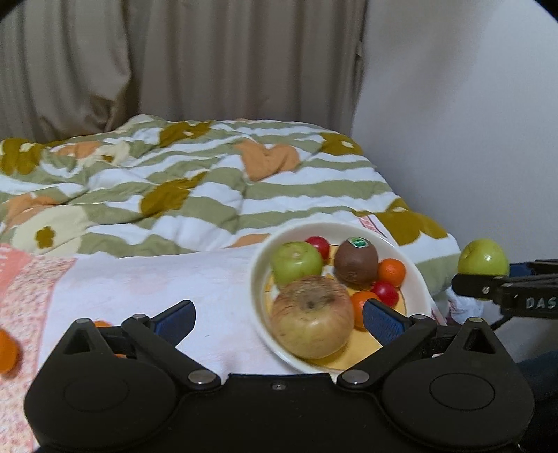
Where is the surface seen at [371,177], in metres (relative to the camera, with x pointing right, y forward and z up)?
(0.303, 0.807, 0.216)

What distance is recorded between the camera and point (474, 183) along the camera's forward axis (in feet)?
2.01

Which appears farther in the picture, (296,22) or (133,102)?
(133,102)

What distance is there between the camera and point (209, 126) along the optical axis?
1.01m

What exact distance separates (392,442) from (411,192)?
3.386 ft

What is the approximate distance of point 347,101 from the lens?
115.1cm

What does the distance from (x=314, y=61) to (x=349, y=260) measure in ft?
4.08

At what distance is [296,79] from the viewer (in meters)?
1.15

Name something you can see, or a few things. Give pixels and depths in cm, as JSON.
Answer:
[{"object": "kiwi", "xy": [356, 265], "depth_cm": 27.1}, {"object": "beige curtain", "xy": [181, 59], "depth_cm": 94.8}, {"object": "large pale apple", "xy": [310, 322], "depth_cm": 19.2}, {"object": "green apple", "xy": [296, 263], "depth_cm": 24.8}, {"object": "white plate", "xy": [258, 279], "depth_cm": 26.7}, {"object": "pale towel", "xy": [157, 279], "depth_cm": 27.6}]

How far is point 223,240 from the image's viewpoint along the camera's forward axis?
576 millimetres

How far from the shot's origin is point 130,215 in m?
0.60

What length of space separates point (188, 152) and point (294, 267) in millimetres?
763

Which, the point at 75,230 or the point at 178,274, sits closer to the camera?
the point at 178,274

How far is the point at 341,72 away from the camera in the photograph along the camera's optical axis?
1.09 m

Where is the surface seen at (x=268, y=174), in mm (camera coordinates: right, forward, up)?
(-35, 790, 211)

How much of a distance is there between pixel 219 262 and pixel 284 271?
3.88 inches

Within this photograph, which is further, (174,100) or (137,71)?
(174,100)

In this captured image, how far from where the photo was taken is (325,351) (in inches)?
7.64
